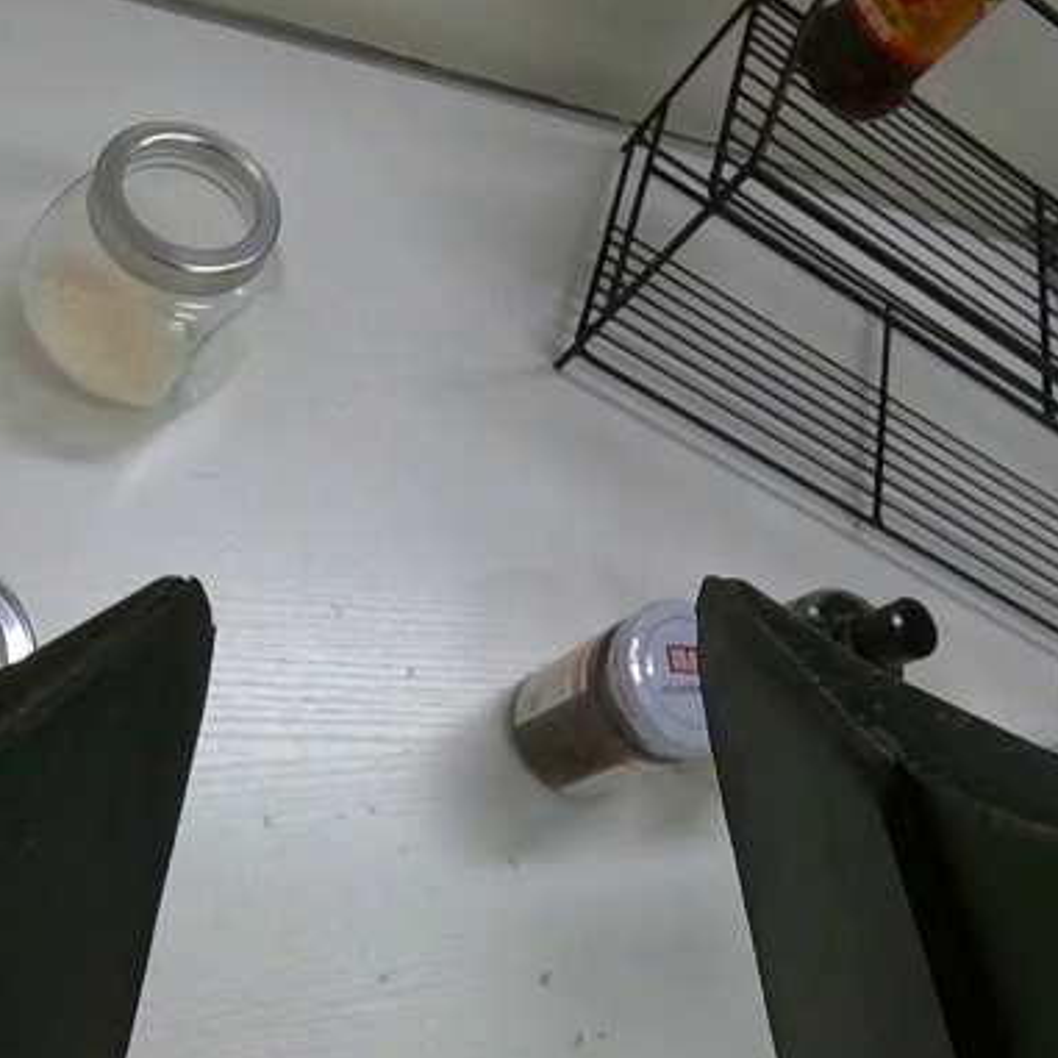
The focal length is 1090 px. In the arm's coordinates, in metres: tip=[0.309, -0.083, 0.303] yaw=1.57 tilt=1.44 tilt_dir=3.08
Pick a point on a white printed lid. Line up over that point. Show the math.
White printed lid: pixel (656, 665)
Where the gripper would land: (100, 914)
Offset right in the image ≈ 0.176 m
Offset up in the image ≈ 0.089 m
Image right, in the arm's axes = (cos(yaw), sin(yaw)) = (cos(1.57), sin(1.57)) = (0.001, 1.000)
Image up, in the arm's axes = (-sin(yaw), cos(yaw)) = (-1.000, 0.001)
Move = offset right * image right + offset up * image up = 0.176 * (0.001, 1.000) + 0.089 * (-1.000, 0.001) = (-0.089, 0.176) m
Goal = tip + move = (0.309, -0.083) + (-0.089, 0.176) = (0.220, 0.093) m
Distance to move = sqrt((-0.089)^2 + 0.176^2) = 0.197 m
Lined up already (within 0.02 m)? 0.197 >= 0.02, so no
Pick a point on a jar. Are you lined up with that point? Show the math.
Jar: pixel (148, 256)
Where the gripper would land: (100, 914)
Offset right in the image ≈ -0.035 m (as if seen from straight overhead; perspective puts the point's pixel right of the landing spot)
Offset up in the image ≈ 0.202 m
Image right, in the arm's axes = (cos(yaw), sin(yaw)) = (cos(1.57), sin(1.57)) = (0.001, 1.000)
Image up, in the arm's axes = (-sin(yaw), cos(yaw)) = (-1.000, 0.001)
Move = offset right * image right + offset up * image up = -0.035 * (0.001, 1.000) + 0.202 * (-1.000, 0.001) = (-0.202, -0.035) m
Goal = tip + move = (0.309, -0.083) + (-0.202, -0.035) = (0.107, -0.118) m
Distance to move = sqrt((-0.202)^2 + (-0.035)^2) = 0.205 m
Lined up (within 0.02 m)? 0.205 >= 0.02, so no
